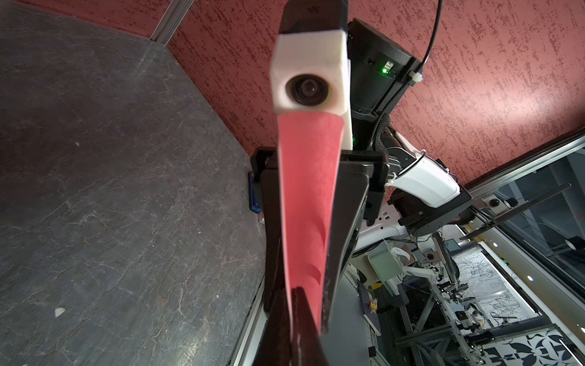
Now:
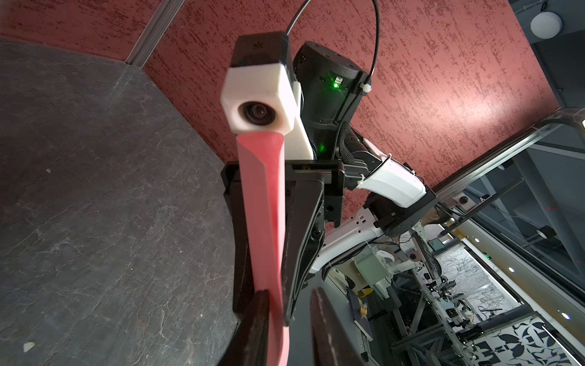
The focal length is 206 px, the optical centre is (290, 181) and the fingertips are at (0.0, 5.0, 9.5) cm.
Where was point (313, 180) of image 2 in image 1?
[357, 173]
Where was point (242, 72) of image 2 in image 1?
[296, 39]
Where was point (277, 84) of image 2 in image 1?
[339, 54]
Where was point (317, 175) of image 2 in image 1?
[360, 168]
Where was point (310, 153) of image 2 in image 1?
[350, 143]
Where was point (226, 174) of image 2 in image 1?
[256, 160]
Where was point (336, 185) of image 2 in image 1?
[377, 180]
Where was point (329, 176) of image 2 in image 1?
[371, 169]
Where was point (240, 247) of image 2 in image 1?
[273, 239]
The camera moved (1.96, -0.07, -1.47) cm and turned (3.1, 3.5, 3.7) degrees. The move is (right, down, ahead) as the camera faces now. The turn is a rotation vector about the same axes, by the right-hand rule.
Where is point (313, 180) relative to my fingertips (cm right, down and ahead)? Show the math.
Same point in image 1: (357, 173)
Lens distortion: small
Without the rotation = (357, 173) rotated by (-3.1, -3.5, -3.7) degrees = (343, 180)
Shift in x = 343 - 313 = 30 px
Pixels from centre = 343 - 290 = 53 px
Depth = (focal length · move right - pixels from centre · move ahead) / shift = (206 · 1.96 - 53 · (-1.47)) / 30 = (403.76 - (-77.91)) / 30 = 481.67 / 30 = 16.1 cm
Right of the camera = (x - centre x) · depth / focal length = (313 - 290) · 16.1 / 206 = 1.8 cm
Down from the camera = (y - centre y) · depth / focal length = (180 - 181) · 16.1 / 206 = -0.1 cm
From the fingertips = (right, down, depth) - fingertips = (1.8, -0.1, 16.1) - (0.0, 5.0, 9.5) = (1.8, -5.1, 6.6) cm
Between the fingers? no
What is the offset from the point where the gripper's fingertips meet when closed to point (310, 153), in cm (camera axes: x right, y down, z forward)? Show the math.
Same point in image 1: (350, 143)
Lens distortion: small
Without the rotation = (350, 143) rotated by (-3.1, -3.5, -3.7) degrees = (334, 152)
Shift in x = 334 - 310 = 24 px
Pixels from centre = 334 - 290 = 44 px
Depth = (focal length · move right - pixels from centre · move ahead) / shift = (206 · 1.96 - 44 · (-1.47)) / 24 = (403.76 - (-64.68)) / 24 = 468.44 / 24 = 19.5 cm
Right of the camera ≈ 1.9 cm
Down from the camera ≈ -2.5 cm
From the fingertips = (right, down, depth) - fingertips = (1.9, -2.5, 19.5) - (0.0, 5.0, 9.5) = (1.9, -7.5, 10.0) cm
Between the fingers? no
